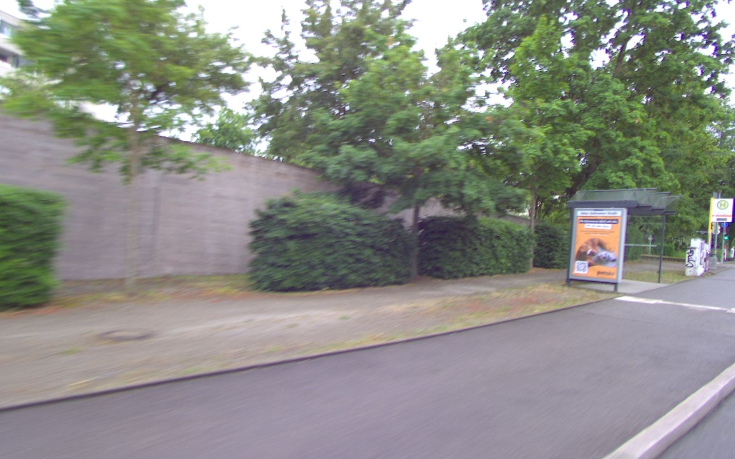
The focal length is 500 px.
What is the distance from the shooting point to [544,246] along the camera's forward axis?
20522 mm

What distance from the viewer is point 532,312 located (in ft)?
31.5

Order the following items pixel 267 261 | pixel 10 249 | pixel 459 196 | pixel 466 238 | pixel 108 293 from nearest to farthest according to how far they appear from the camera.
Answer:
1. pixel 10 249
2. pixel 108 293
3. pixel 267 261
4. pixel 459 196
5. pixel 466 238

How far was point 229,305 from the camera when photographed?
27.9 feet

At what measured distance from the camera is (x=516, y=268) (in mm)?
17932

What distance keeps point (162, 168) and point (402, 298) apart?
264 inches

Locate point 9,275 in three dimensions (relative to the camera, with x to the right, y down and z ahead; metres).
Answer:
(-5.22, 0.64, 6.88)

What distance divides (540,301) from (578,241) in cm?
472

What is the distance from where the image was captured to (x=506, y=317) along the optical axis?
896 cm

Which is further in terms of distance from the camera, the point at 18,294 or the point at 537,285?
the point at 537,285

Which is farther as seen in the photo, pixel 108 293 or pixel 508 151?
pixel 508 151

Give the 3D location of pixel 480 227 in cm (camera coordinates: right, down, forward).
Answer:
(348, -4, 1572)

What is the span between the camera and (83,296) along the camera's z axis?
846 centimetres

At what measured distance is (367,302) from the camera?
973cm

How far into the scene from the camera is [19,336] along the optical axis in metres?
5.54

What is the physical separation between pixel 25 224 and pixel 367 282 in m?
7.40

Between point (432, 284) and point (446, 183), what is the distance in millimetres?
2795

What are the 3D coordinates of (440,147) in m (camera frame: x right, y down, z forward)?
(1.57, -1.69, 10.99)

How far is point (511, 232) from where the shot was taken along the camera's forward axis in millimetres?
17177

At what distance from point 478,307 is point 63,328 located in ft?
23.5

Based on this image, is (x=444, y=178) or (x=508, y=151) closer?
(x=444, y=178)

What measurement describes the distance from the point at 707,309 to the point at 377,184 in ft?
26.8

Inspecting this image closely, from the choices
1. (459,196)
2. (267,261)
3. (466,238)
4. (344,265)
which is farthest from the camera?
(466,238)
